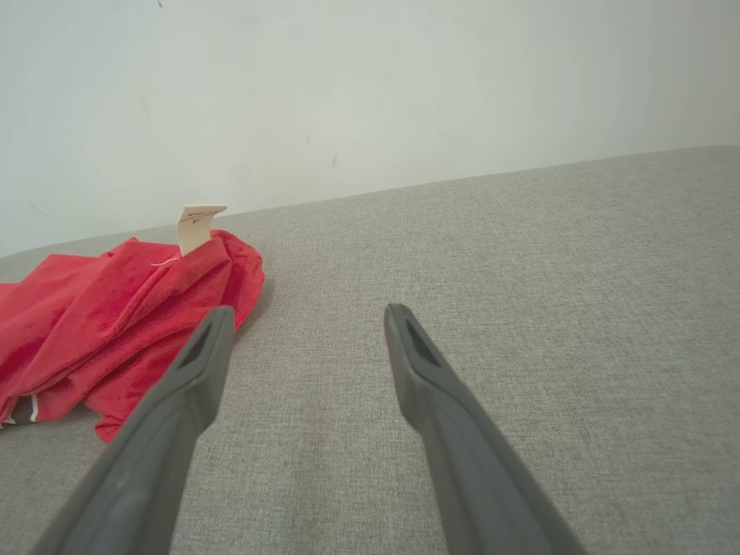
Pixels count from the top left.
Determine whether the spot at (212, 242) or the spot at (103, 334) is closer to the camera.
The spot at (103, 334) sits closer.
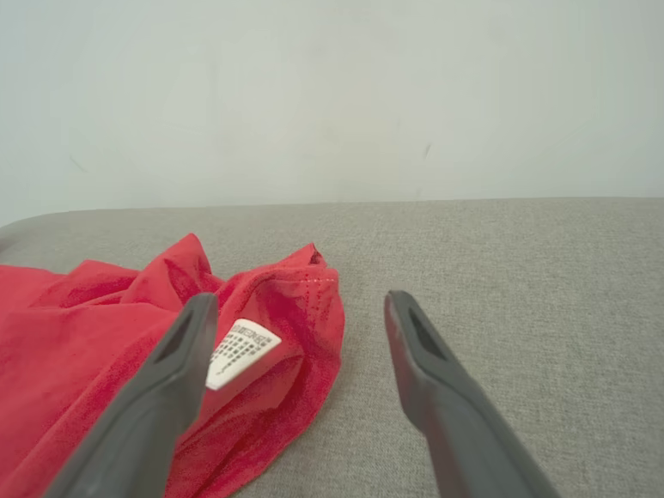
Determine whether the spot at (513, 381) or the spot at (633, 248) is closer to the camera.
The spot at (513, 381) sits closer.
